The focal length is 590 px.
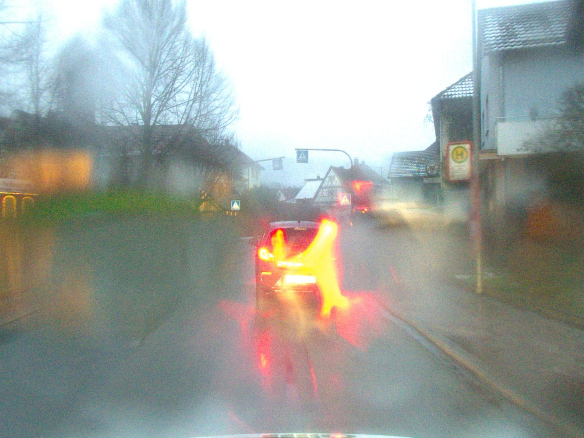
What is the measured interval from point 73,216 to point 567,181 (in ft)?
59.5

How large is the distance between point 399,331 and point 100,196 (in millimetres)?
51625

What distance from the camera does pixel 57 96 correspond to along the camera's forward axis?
14.8 m

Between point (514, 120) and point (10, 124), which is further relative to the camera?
point (514, 120)

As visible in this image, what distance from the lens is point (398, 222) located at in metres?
25.1

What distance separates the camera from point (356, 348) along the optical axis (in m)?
7.23

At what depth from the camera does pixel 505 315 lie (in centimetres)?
936

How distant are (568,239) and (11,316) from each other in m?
11.7

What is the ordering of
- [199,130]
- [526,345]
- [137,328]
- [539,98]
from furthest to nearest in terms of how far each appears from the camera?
1. [199,130]
2. [539,98]
3. [137,328]
4. [526,345]

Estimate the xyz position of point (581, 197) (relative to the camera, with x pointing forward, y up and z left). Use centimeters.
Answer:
(1189, 42, -578)

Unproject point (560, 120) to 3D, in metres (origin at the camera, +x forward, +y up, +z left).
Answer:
(13.32, 2.10, -6.01)

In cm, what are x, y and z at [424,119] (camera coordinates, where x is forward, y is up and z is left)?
(3483, 559, -781)

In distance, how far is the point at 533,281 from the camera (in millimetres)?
11434

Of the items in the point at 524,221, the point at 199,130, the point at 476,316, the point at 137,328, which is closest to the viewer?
the point at 137,328

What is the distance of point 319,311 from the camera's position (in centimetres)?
997

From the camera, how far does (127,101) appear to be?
25873 mm

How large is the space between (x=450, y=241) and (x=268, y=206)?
3541 cm

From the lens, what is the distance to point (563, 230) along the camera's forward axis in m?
13.9

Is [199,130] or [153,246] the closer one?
[153,246]

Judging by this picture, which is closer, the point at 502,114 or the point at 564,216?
the point at 564,216

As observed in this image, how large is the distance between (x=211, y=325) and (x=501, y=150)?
13636 mm

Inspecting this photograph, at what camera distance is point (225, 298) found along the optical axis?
1156 centimetres

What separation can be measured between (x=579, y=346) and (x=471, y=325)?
173 centimetres
